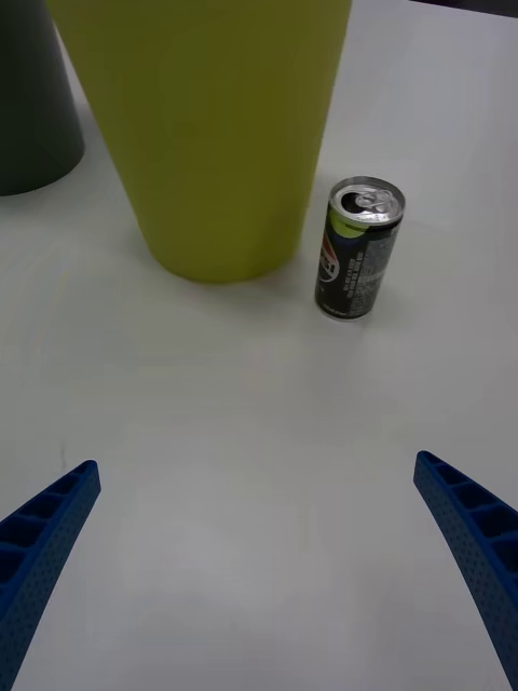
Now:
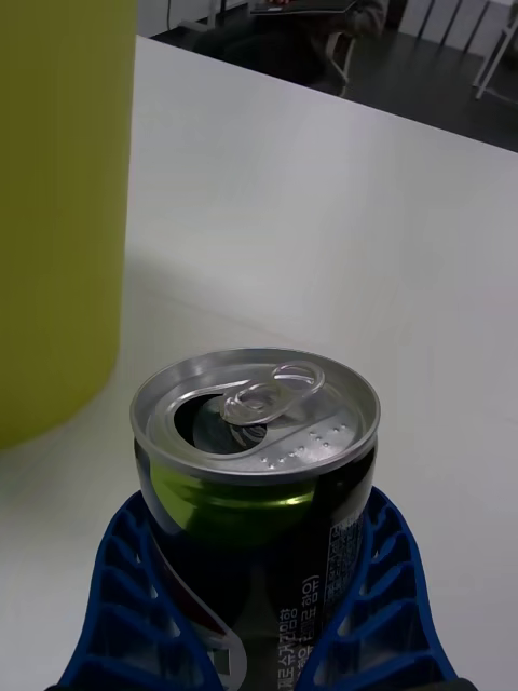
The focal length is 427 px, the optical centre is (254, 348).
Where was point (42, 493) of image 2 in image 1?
[269, 304]
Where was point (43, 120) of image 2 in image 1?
[313, 70]
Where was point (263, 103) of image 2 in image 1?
[401, 29]
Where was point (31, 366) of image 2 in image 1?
[271, 222]
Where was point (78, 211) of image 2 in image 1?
[312, 121]
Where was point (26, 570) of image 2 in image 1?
[268, 338]
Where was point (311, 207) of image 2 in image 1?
[444, 124]
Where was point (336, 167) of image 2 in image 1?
[469, 85]
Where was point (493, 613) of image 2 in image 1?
out of view
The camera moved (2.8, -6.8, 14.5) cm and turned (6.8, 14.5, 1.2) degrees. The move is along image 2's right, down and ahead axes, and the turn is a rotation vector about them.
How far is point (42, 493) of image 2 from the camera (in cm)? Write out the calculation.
Match in image 1: (269, 304)
Lens distortion: small
Corrected for the turn = (269, 304) rotated by (-6.8, -14.5, -1.2) degrees = (159, 356)
Disparity in y = 356 − 493 = -137 px
Pixels from centre = 356 − 348 = 8 px
Depth = (focal length × move down − pixels from centre × move ahead) / disparity = (427 × (-6.8) − 8 × 14.5) / (-137) = (-2903.6 − 116) / (-137) = -3019.6 / (-137) = 22.0 cm
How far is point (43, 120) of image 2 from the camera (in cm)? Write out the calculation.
Match in image 1: (313, 70)
Lens distortion: too large to triangulate
Depth ≈ 12.5 cm
